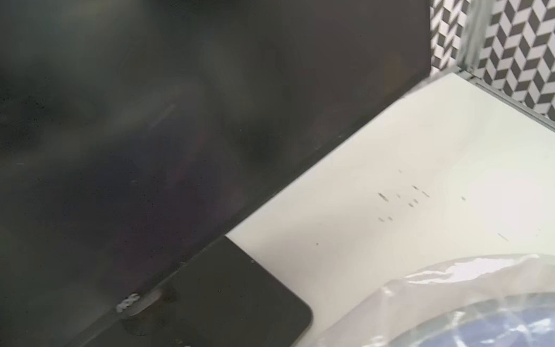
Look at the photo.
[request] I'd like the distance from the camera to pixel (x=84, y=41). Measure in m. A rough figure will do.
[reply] 0.17
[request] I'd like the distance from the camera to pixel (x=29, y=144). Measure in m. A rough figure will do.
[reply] 0.17
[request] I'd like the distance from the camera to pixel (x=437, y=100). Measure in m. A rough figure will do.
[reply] 0.64
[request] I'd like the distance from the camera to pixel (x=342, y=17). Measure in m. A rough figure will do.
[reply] 0.24
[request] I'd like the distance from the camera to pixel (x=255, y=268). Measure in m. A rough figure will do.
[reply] 0.43
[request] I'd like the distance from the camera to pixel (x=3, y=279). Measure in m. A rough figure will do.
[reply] 0.18
